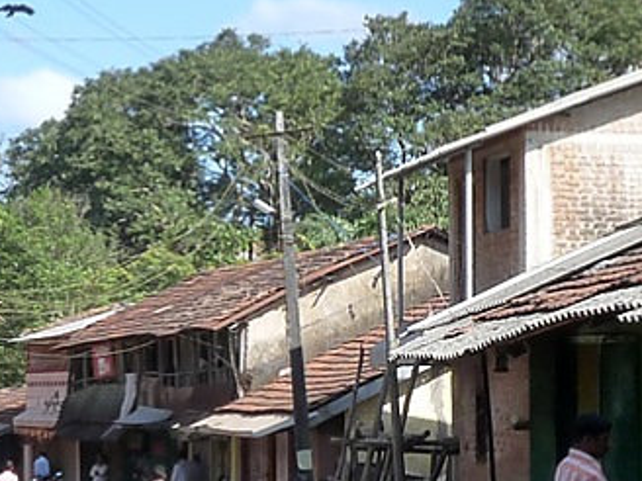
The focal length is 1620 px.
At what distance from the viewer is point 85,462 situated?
41.9 meters

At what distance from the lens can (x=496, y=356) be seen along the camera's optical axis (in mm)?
17959

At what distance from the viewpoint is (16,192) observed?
5374cm

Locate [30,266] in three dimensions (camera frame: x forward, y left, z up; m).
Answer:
(44.87, 8.13, -0.72)

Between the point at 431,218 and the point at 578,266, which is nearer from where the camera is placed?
the point at 578,266

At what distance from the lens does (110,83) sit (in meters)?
52.4

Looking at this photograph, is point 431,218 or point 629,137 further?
point 431,218

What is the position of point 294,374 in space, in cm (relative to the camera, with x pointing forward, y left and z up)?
(2531, 41, -209)

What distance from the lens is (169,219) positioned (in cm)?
4944

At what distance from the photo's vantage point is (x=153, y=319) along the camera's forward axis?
35.2m

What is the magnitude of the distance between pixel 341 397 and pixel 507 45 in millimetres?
14349

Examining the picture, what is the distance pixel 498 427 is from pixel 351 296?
46.9ft

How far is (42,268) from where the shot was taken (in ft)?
147

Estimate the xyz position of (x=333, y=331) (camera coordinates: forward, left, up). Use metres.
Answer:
(32.73, -0.25, -1.83)

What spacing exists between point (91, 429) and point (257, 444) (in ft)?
22.0

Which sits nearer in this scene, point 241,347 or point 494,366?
point 494,366

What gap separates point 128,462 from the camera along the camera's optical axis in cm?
3960

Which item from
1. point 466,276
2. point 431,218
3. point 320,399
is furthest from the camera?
point 431,218

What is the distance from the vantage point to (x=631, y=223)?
19395mm

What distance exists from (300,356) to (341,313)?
7.77 metres

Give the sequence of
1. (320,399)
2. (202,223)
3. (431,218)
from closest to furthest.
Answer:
(320,399), (431,218), (202,223)

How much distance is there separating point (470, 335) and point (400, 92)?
89.8 feet

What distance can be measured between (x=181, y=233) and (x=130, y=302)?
5218mm
